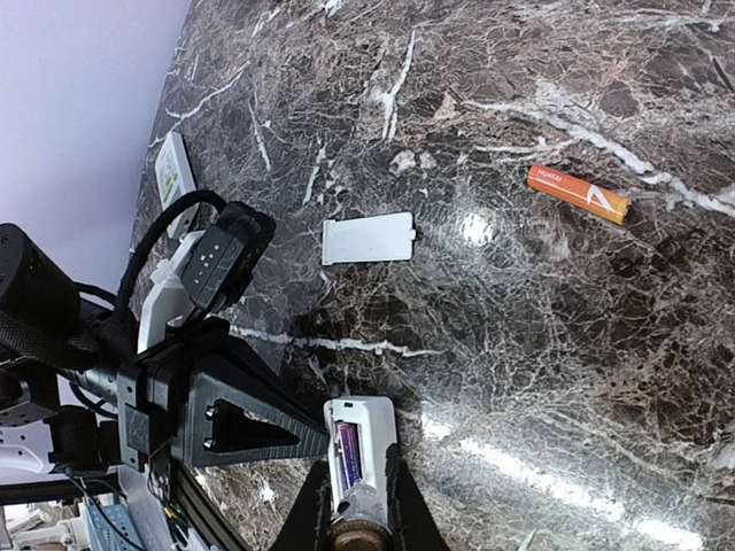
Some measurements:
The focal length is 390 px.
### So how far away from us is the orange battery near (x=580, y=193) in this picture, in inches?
5.1 inches

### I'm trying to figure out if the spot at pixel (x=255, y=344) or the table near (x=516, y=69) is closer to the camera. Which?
the table near (x=516, y=69)

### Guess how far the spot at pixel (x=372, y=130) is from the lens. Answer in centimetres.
21.4 centimetres

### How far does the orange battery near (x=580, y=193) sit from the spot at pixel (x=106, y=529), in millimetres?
827 millimetres

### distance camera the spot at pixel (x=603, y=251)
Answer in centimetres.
13.1 centimetres

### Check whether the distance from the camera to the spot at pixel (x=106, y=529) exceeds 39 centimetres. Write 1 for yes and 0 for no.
1

